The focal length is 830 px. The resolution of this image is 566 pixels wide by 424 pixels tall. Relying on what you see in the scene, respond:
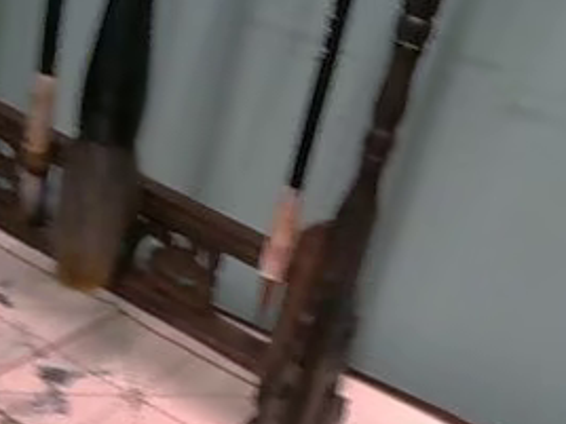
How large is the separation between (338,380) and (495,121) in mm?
143

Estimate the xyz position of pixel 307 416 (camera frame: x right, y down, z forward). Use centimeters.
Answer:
(1.0, 8.5, 34.0)

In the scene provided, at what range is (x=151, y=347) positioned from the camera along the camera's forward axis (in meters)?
0.430

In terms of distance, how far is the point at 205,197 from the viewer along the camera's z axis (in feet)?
1.567

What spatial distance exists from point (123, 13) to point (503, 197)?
194 millimetres

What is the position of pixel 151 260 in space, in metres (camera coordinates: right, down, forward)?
(-0.056, 0.021, 0.366)

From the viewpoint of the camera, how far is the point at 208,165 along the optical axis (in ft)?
1.547

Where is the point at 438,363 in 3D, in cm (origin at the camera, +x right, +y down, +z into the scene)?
(8.2, 8.1, 43.1)

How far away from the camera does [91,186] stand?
33.1cm

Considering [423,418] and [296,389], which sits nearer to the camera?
[296,389]

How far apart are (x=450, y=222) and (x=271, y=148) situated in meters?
0.105

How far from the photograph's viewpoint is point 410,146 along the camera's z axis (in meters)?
0.413

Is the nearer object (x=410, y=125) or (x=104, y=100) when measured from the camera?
(x=104, y=100)

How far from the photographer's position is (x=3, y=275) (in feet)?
1.515

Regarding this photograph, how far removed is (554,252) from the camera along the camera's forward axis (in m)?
0.391

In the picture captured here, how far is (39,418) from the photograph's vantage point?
1.198 ft

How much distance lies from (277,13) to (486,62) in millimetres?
110

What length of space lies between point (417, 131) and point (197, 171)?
0.132m

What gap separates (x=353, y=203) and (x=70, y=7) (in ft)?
0.847

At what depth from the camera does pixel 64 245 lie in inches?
13.66

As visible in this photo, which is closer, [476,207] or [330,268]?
[330,268]
